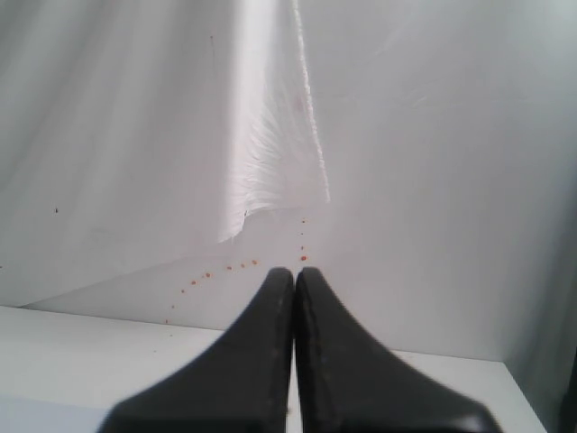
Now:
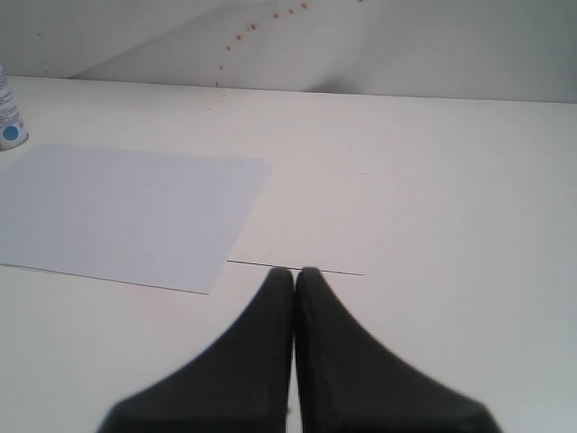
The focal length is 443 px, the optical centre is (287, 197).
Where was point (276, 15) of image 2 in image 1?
[229, 267]
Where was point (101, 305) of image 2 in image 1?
out of view
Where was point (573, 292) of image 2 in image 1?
out of view
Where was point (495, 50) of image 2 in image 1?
[417, 311]
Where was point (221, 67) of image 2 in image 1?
[173, 306]
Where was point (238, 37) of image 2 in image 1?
[193, 282]
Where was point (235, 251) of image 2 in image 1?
out of view
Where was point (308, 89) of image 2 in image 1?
hidden
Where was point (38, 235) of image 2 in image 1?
out of view
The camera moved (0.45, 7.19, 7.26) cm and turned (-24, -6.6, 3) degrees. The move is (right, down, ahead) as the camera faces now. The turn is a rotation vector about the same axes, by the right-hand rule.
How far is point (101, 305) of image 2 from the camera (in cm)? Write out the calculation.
Same point in image 1: out of view, so can't triangulate
Depth ≈ 34.5 cm
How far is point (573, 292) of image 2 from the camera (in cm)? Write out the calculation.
Same point in image 1: out of view, so can't triangulate
Depth ≈ 34.8 cm
